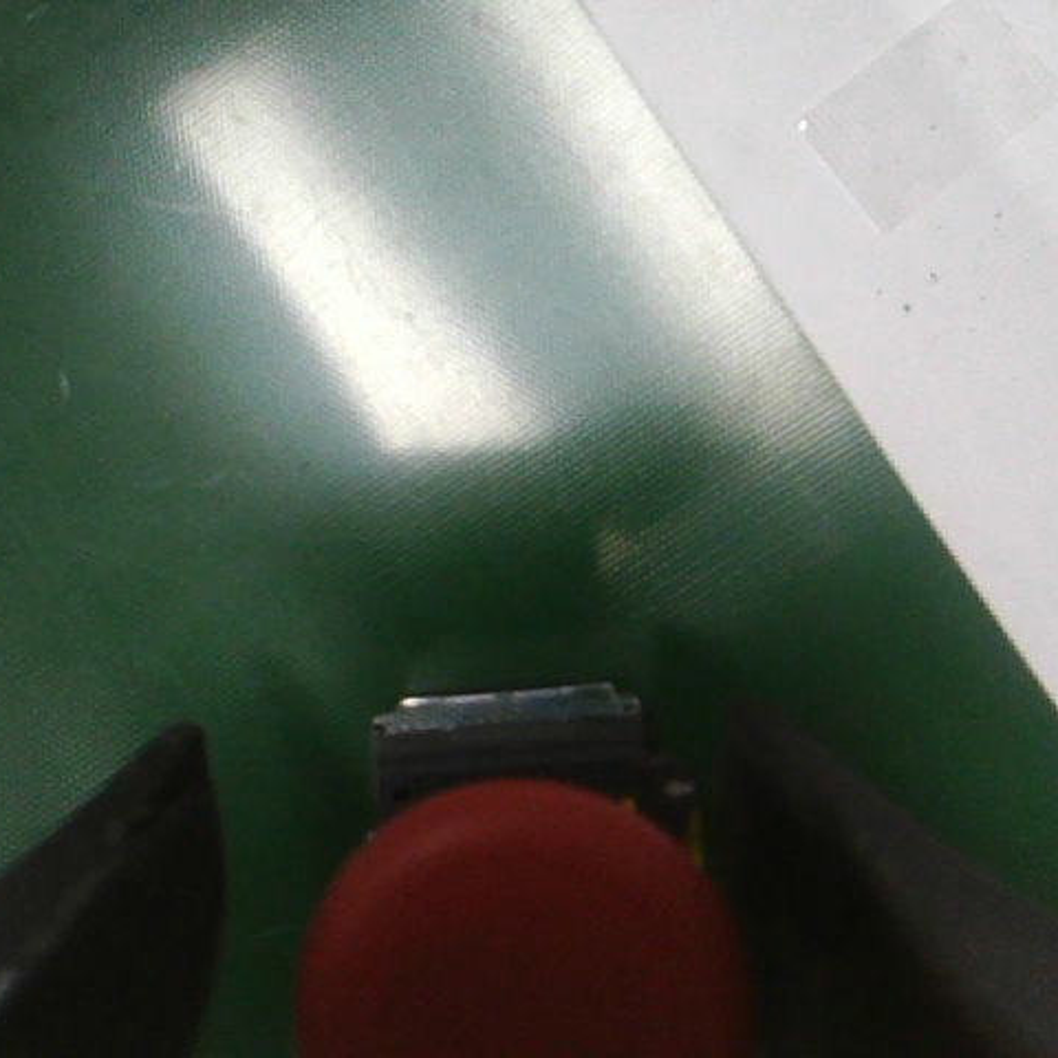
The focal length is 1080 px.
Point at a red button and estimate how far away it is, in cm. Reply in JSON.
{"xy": [516, 920], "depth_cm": 10.3}
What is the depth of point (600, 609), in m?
0.16
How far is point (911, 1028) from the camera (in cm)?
6.8
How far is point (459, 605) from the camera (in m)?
0.16
